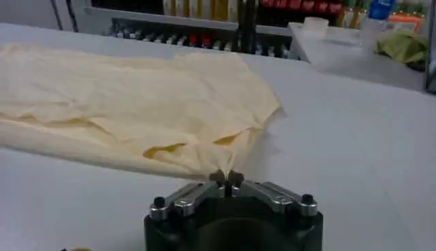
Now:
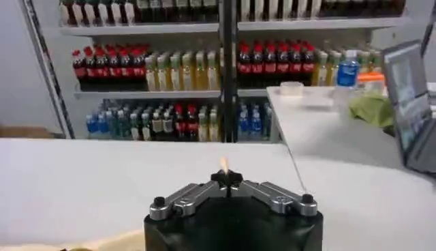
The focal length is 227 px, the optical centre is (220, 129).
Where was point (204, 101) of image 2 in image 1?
[218, 36]
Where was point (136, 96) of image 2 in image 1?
[149, 18]
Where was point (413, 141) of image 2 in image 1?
out of view
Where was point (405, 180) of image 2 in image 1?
[423, 99]
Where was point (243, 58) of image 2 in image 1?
out of view
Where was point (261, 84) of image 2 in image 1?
[282, 21]
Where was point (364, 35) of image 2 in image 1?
out of view
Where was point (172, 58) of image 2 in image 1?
out of view
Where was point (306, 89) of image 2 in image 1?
[330, 28]
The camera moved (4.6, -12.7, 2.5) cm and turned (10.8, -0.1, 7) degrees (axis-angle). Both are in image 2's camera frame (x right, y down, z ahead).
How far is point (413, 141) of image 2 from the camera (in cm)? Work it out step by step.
In image 1: out of view, so can't triangulate
Depth by eye ≈ 53.4 cm
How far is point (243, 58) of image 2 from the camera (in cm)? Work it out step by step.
In image 1: out of view, so can't triangulate
Depth by eye ≈ 125.5 cm
